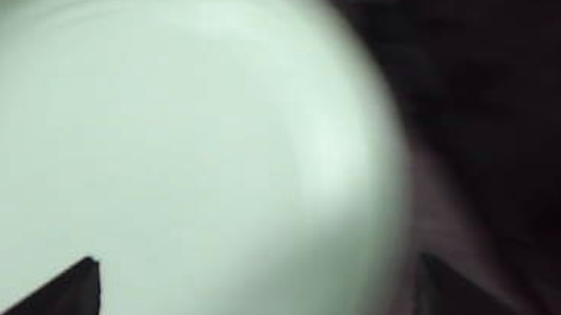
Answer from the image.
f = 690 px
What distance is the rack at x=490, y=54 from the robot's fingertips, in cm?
23.4 cm
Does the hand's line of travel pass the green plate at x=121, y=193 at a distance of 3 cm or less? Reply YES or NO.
NO
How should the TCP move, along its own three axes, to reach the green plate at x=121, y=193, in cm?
5.6 cm to the left, then 6.2 cm down, then 14.9 cm forward
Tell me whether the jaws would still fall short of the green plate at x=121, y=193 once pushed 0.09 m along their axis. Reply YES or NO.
YES
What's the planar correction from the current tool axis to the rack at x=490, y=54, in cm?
10.8 cm to the right, then 2.0 cm down
